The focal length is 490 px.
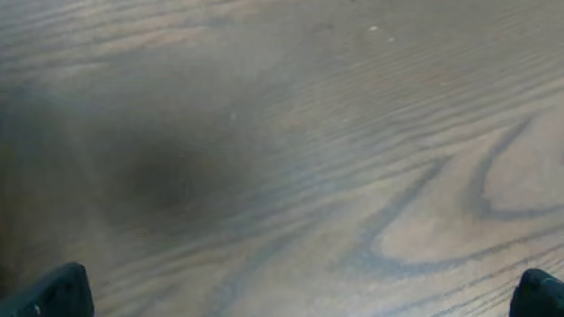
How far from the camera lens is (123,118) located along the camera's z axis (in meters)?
0.36

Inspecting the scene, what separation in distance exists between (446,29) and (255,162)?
210mm

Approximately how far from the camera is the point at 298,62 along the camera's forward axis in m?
0.39

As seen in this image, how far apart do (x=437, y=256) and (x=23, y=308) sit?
30.8cm

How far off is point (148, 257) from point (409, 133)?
0.690ft

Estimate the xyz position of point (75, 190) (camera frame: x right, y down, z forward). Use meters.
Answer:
(-0.142, 0.022, 0.343)

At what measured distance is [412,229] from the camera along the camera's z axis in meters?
0.35

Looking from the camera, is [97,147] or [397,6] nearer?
[97,147]

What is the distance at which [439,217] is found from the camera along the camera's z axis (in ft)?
1.16

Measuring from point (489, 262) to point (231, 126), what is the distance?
212 mm

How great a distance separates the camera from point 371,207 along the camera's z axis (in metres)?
0.35

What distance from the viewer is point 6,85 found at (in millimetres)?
369

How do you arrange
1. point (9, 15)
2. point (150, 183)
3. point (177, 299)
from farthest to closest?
point (9, 15)
point (150, 183)
point (177, 299)

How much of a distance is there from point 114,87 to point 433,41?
265mm

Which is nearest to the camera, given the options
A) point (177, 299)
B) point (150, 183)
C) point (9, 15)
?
point (177, 299)

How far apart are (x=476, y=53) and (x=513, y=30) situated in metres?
0.05

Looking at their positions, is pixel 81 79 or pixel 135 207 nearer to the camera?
pixel 135 207

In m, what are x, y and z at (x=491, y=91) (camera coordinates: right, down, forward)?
(0.175, -0.056, 0.396)

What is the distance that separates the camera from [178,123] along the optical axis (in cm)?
36.6

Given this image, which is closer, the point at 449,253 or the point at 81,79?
the point at 449,253

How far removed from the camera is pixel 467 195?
1.184 feet

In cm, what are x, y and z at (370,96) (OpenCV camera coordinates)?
(7.1, -5.0, 38.5)

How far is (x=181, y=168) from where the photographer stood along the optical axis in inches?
13.90
